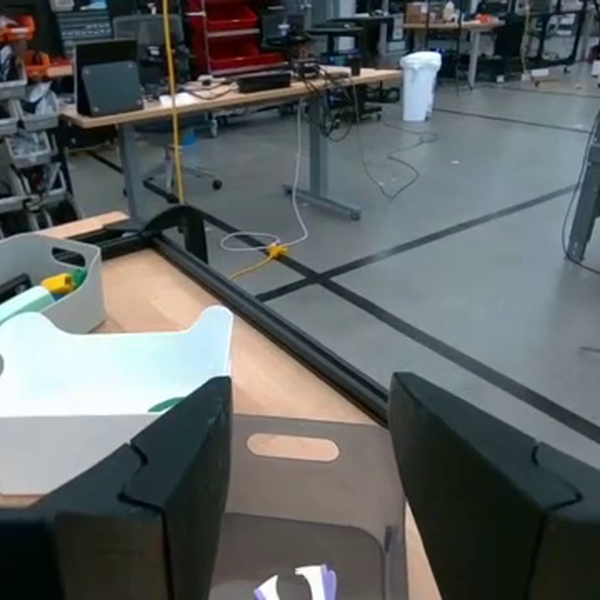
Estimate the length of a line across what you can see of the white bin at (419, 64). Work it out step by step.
Physical size ~ 60.6 cm
Opposite edges: (420, 52), (420, 120)
Apparent size = 120 - 52 = 68 px
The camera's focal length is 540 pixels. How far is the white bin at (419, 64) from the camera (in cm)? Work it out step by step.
Distance from the camera = focal length * physical size / apparent size = 540 * 60.6 / 68 = 481.2 cm
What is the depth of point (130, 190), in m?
2.795
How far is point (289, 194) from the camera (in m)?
3.616
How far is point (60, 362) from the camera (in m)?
0.474
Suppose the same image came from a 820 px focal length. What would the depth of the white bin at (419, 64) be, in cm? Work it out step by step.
Distance from the camera = focal length * physical size / apparent size = 820 * 60.6 / 68 = 730.8 cm
